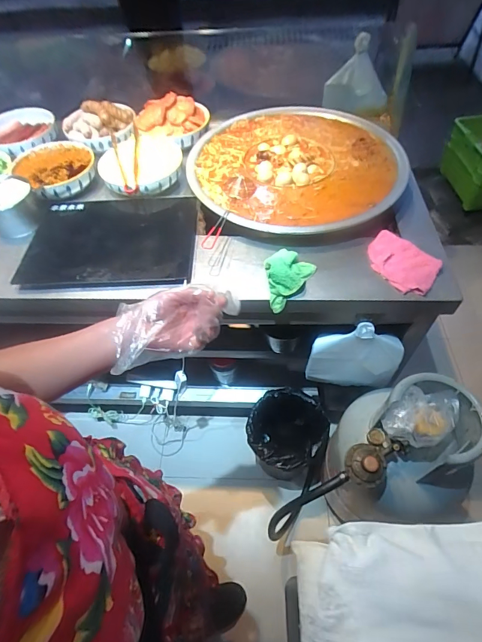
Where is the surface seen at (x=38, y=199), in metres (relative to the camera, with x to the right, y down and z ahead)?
(-0.535, -0.321, 0.956)

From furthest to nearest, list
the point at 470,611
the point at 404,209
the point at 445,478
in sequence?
the point at 404,209, the point at 445,478, the point at 470,611

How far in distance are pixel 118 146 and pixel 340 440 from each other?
1.040m

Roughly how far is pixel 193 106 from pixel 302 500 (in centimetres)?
111.2

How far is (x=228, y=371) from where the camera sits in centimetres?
121.2

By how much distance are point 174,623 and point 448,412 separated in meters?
0.637

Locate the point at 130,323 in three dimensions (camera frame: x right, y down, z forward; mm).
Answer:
(-138, 3, 453)

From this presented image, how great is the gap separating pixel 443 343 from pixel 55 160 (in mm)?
1704

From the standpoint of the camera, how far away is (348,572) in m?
0.392

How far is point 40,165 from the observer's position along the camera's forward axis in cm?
101.5

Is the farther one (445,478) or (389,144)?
(389,144)

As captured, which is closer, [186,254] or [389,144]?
[186,254]

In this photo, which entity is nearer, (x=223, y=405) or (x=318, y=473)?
(x=318, y=473)

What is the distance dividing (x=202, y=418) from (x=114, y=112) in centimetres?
110.4

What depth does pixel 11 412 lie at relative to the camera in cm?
26.1

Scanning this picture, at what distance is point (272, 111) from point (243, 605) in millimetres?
1519

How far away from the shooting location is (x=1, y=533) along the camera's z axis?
19.8cm

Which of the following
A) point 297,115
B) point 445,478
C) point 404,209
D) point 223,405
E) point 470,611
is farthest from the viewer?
point 223,405

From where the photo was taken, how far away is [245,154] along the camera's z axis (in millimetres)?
993

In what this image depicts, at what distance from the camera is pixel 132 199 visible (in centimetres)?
96.3

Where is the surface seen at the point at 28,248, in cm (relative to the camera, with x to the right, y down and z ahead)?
(-52.9, -18.0, 90.1)

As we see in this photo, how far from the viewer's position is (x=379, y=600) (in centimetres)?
37.7

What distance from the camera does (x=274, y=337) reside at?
3.276ft
